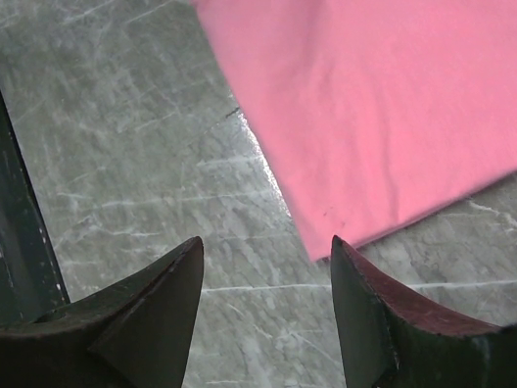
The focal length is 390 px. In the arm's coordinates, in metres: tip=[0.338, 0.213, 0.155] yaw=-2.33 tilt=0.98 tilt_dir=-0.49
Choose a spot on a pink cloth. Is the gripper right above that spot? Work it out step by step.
Pink cloth: at (394, 88)
Going straight down, the gripper lands at: (346, 234)
Offset right in the picture: about 0.037 m
Offset up in the picture: about 0.098 m
Picture right, in the arm's axes = (cos(yaw), sin(yaw)) = (cos(-2.33), sin(-2.33)) = (-0.688, -0.725)
Picture up, in the arm's axes = (-sin(yaw), cos(yaw)) = (0.725, -0.688)
Move = offset right * picture right + offset up * picture up = 0.037 * (-0.688, -0.725) + 0.098 * (0.725, -0.688) = (0.046, -0.094) m
Target = tip + move = (0.338, 0.213) + (0.046, -0.094) = (0.384, 0.119) m
Length of the move = sqrt(0.046^2 + (-0.094)^2) = 0.105 m
Lined up (within 0.02 m)? 0.105 >= 0.02, so no
